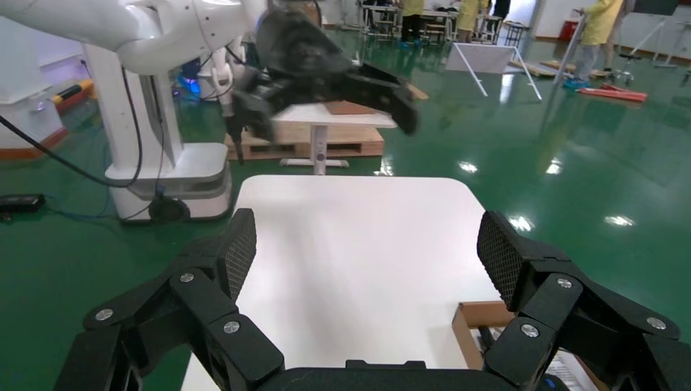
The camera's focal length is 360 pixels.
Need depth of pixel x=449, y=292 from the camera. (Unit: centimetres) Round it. 59 cm
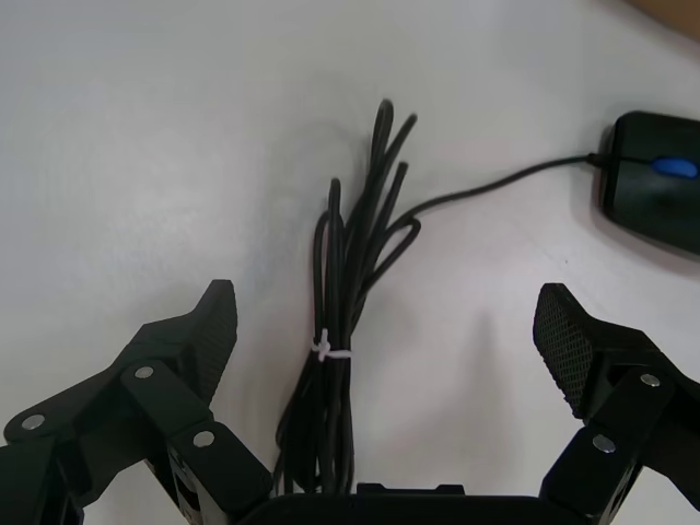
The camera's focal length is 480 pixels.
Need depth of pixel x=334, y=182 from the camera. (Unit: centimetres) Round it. 18 cm
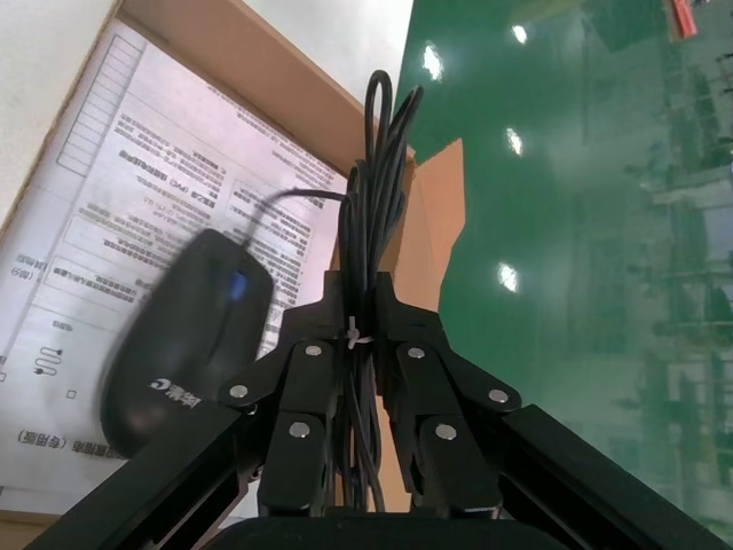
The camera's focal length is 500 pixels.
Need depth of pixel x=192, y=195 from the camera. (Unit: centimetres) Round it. 24 cm
